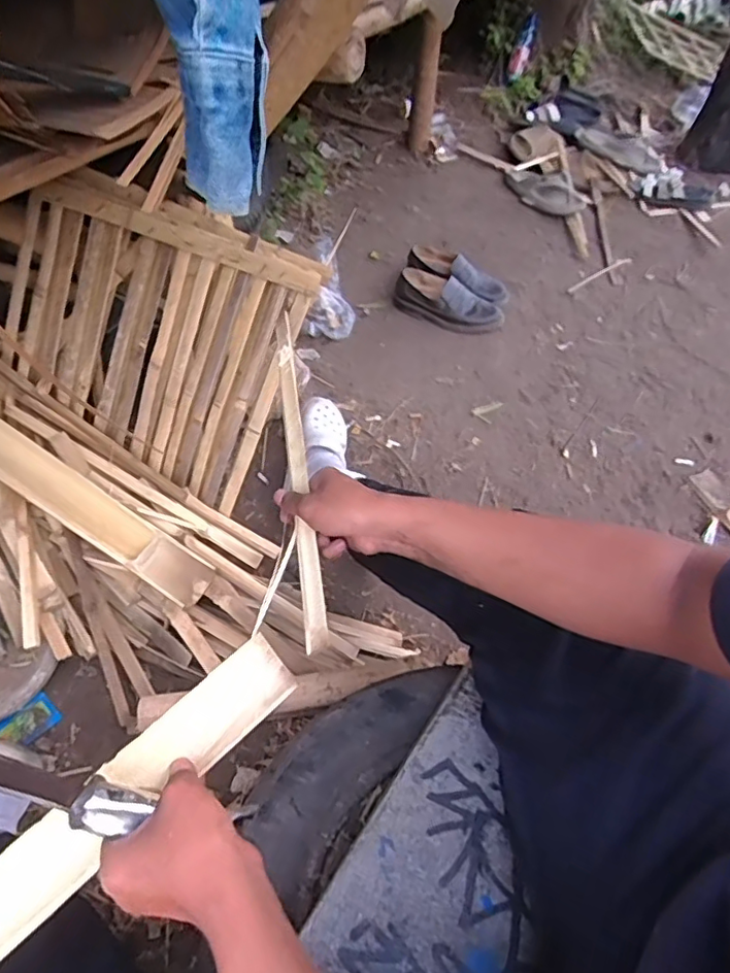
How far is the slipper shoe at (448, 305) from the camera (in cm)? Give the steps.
Edge pixels: (395, 281), (502, 324)
Actual size across the view ≈ 28.4 cm
Size in pixels = √((502 - 395)² + (324 - 281)²) = 115 px
Focal length ≈ 580 px
Distance = focal length × actual size / size in pixels = 580 × 28.4 / 115 = 143.2 cm
